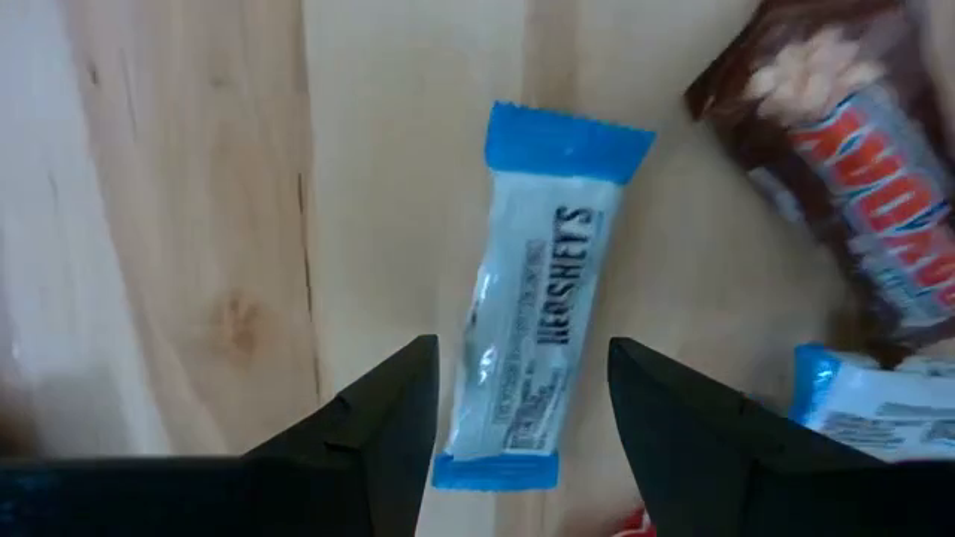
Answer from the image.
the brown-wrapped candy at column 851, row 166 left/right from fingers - 6 cm right.
